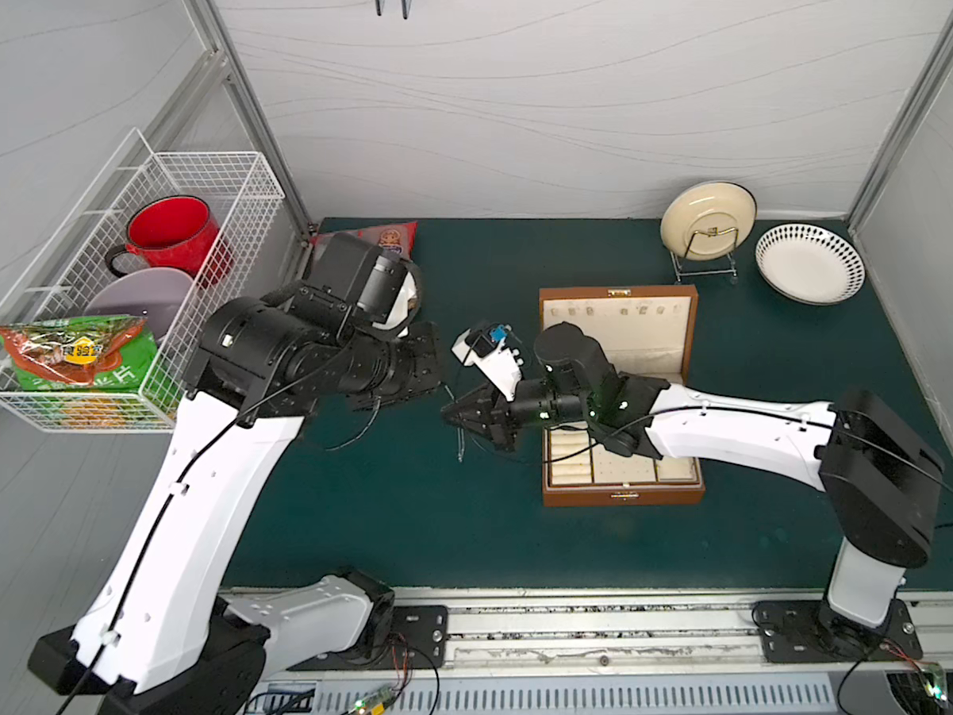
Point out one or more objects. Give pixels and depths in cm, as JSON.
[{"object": "brown wooden jewelry box", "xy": [660, 327], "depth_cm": 88.9}, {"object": "green snack bag", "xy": [97, 351], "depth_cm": 55.3}, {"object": "red enamel mug", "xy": [180, 231], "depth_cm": 66.4}, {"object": "wire plate stand", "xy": [709, 252], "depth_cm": 108.4}, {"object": "grey plate in basket", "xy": [151, 300], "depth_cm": 63.2}, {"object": "cream plate on stand", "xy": [711, 221], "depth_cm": 103.2}]
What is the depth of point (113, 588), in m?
0.368
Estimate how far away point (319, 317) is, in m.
0.442
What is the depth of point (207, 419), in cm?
38.0
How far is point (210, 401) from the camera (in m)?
0.378
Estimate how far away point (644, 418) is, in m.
0.590
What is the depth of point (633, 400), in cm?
63.2
